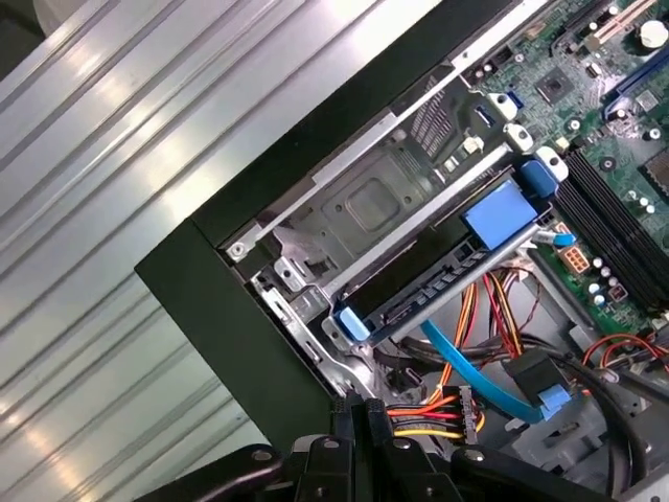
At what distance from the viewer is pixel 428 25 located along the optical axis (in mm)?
169

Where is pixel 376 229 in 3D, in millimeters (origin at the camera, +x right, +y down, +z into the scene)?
(35, -22, 341)

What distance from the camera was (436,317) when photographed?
0.336m

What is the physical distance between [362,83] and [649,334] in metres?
0.290

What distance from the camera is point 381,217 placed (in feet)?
1.117

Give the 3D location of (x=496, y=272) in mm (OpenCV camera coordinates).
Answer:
(126, 12, 323)

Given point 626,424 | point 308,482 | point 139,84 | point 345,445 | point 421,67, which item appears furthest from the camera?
point 139,84

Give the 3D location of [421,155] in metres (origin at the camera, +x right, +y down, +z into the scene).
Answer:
(0.069, -0.080, 0.328)

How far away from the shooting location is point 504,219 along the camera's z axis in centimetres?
18.4

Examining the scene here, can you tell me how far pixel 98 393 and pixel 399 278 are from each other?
0.325 m

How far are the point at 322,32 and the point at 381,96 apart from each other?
0.216m

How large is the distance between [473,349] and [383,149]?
0.172m

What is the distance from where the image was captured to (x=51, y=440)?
377mm

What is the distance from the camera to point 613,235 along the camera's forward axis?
0.307 metres

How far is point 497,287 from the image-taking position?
0.276m

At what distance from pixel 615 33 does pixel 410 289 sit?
267mm

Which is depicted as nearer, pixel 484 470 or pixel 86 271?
pixel 484 470

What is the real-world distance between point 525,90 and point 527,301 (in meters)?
0.164

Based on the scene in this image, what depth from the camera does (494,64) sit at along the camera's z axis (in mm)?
307

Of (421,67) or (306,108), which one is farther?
(306,108)

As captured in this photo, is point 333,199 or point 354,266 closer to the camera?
point 354,266

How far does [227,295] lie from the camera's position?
0.180 metres

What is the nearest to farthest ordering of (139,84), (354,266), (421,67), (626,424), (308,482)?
(308,482) < (421,67) < (354,266) < (626,424) < (139,84)
